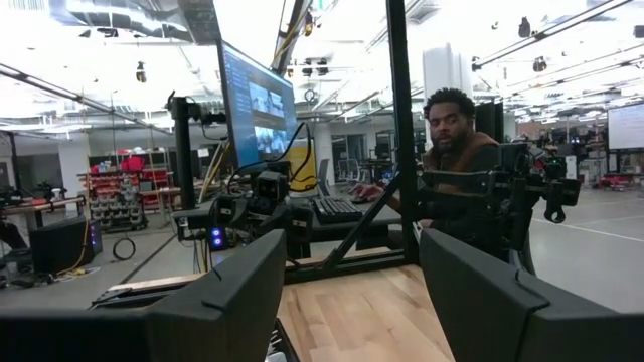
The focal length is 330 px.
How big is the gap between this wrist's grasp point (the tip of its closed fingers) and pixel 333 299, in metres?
0.57

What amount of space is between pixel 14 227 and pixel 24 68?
187.9 centimetres

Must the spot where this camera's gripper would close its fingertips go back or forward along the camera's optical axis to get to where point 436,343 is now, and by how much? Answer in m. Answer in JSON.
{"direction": "forward", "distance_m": 0.352}

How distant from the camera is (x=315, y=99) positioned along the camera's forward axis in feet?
16.34

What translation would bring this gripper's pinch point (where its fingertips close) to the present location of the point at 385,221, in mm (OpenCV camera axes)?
(165, 88, 824)

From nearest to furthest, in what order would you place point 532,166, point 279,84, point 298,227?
point 298,227
point 532,166
point 279,84

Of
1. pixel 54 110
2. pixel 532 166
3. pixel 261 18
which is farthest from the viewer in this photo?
pixel 54 110

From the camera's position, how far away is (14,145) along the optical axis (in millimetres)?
4282

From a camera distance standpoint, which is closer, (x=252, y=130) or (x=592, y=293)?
(x=252, y=130)

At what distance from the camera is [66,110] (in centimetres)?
454.6

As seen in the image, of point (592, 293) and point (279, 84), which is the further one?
point (592, 293)

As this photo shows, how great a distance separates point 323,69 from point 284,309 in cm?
462.9

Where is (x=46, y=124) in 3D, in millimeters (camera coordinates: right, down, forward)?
(-3864, -836, 4481)

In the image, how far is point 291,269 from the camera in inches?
30.61

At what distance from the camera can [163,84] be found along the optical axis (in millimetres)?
4592

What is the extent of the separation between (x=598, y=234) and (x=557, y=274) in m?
1.26

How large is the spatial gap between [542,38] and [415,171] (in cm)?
458.1

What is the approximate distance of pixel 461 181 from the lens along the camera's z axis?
2.930ft

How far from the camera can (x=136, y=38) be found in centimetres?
389.2

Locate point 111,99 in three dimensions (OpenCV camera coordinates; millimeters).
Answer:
(-3050, -1218, 4613)

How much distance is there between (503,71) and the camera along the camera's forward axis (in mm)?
4630

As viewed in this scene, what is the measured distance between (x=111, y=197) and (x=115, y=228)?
45.5 centimetres

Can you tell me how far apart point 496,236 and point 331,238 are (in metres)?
0.47

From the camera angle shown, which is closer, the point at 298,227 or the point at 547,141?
the point at 298,227

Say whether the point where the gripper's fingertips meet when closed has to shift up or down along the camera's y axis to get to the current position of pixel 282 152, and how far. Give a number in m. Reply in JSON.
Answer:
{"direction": "up", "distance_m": 0.147}

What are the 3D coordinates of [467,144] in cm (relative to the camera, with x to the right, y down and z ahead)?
(51.9, -14.5, 118.2)

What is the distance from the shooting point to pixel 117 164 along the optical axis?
4.69 m
